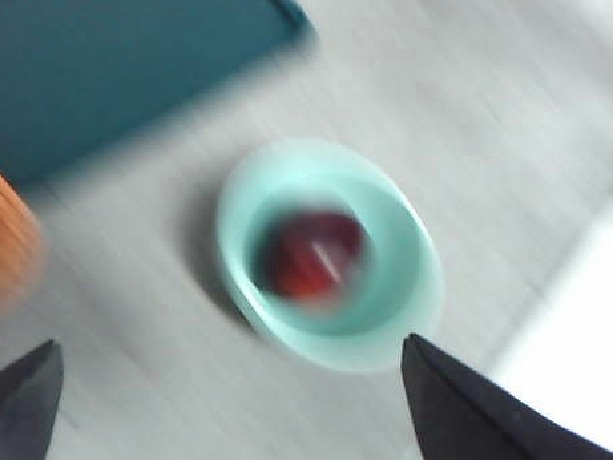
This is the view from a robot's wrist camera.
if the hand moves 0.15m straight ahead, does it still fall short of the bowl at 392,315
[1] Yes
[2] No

1

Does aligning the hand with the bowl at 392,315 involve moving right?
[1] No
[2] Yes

2

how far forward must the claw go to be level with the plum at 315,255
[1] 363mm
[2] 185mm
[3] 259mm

2

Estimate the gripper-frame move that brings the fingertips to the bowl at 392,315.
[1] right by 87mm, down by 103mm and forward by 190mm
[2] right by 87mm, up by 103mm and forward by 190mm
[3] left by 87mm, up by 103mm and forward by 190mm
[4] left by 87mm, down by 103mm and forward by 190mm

1

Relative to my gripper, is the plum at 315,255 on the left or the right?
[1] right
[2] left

1

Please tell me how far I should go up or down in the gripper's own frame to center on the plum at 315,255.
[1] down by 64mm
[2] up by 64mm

1

